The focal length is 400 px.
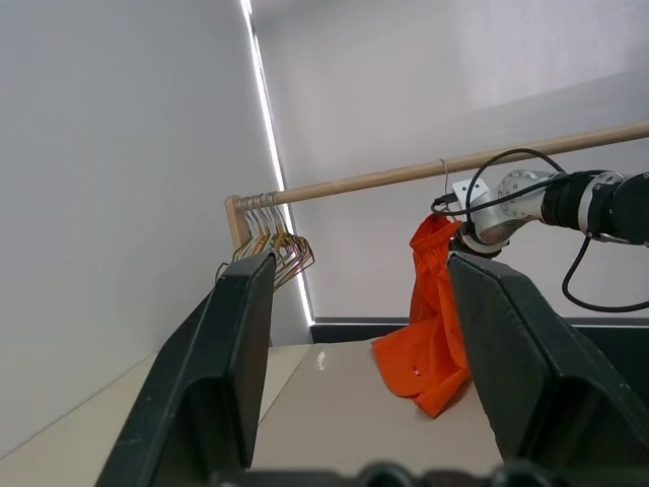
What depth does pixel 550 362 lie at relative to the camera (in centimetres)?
6.2

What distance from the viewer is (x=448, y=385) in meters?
0.521

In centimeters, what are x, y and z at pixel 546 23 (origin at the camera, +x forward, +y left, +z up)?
(105.1, -59.3, 59.0)

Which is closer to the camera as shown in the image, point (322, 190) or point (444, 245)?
point (444, 245)

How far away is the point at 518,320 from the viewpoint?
7.0 centimetres

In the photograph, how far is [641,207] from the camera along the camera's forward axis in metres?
0.338

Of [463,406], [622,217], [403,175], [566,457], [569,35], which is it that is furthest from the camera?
[569,35]

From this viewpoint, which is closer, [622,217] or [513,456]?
[513,456]

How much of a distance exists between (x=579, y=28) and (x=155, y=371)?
1314 millimetres

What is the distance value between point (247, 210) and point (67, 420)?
1.648 ft

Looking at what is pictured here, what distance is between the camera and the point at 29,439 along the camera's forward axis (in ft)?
2.069

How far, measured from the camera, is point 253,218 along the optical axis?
86.8 centimetres

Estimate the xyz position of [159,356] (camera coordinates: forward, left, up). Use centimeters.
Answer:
(6.6, 2.7, -1.9)

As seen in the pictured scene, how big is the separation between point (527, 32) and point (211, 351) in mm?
1305

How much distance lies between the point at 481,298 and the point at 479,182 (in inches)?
19.64

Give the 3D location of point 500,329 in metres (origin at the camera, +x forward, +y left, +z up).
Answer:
(0.075, -0.033, -0.016)

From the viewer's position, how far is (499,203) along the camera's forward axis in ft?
1.562

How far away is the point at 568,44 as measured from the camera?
3.414 feet

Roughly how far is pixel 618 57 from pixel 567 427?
50.17 inches

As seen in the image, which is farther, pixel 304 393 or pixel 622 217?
pixel 304 393

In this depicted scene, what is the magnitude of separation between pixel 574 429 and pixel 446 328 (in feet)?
1.793

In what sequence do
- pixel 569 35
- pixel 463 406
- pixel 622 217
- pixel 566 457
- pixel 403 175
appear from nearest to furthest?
pixel 566 457
pixel 622 217
pixel 463 406
pixel 403 175
pixel 569 35

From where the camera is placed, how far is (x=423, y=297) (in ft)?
2.147
